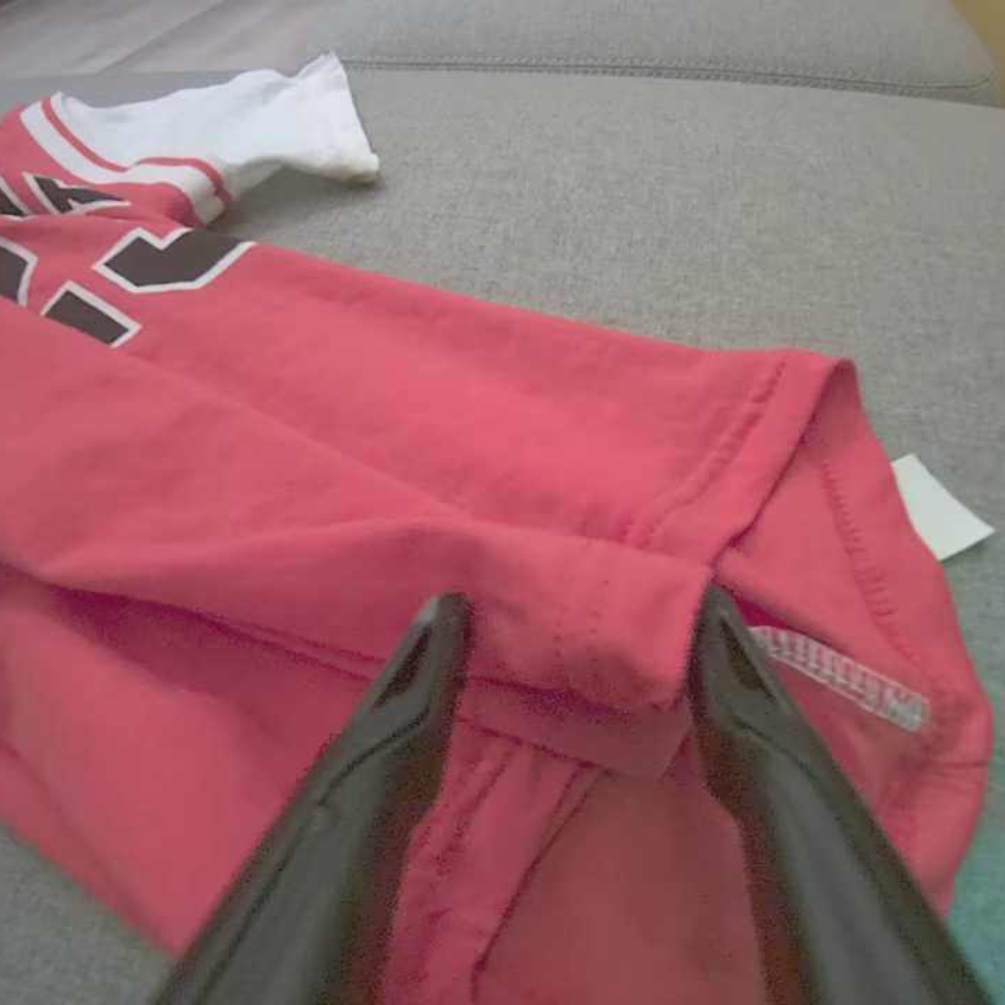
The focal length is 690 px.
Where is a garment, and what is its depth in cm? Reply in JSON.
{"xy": [101, 490], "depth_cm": 13.1}
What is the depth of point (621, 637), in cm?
9.9
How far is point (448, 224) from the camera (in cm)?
20.8
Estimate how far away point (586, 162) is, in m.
0.237
